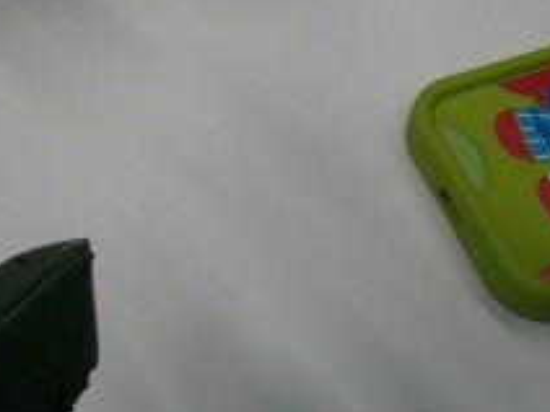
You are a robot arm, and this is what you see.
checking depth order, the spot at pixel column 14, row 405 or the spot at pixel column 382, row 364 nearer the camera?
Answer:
spot at pixel column 14, row 405
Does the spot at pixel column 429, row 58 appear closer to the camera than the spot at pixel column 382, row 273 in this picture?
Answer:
No.
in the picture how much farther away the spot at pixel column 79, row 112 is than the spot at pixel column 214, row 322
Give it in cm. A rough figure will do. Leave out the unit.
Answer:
4
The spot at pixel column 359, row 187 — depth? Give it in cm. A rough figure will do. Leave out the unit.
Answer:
16
